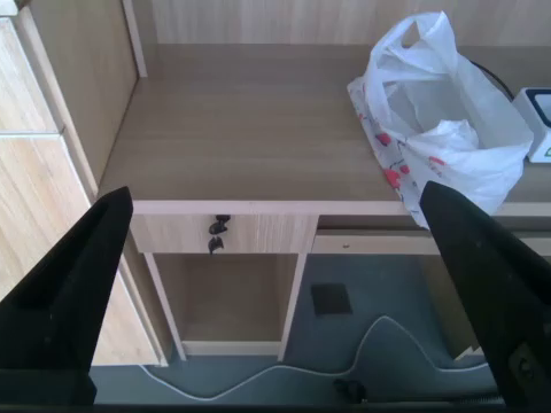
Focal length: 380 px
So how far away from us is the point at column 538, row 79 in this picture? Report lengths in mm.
737 mm.

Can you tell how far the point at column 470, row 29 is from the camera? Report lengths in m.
0.769 m.

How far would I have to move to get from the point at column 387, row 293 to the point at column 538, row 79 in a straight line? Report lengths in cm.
63.4 cm.

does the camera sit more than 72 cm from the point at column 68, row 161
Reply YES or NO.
NO.

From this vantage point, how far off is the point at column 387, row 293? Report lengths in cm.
110.9 cm.

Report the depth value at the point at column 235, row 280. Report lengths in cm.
98.6 cm.

